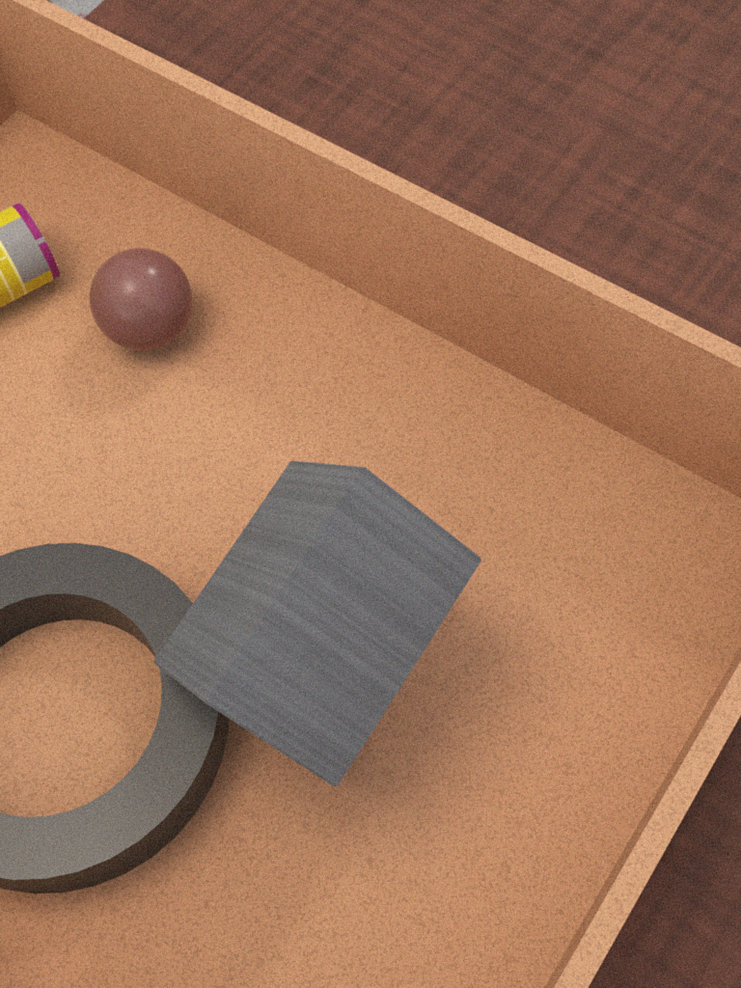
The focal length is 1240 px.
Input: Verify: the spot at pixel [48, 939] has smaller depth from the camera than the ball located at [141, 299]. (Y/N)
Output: Y.
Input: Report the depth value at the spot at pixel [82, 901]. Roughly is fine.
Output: Estimated at 40 centimeters.
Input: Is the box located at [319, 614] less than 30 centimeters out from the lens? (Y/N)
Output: N.
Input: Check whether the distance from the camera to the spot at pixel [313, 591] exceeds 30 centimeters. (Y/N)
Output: Y.
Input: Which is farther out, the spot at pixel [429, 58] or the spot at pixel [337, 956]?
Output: It would be the spot at pixel [429, 58].
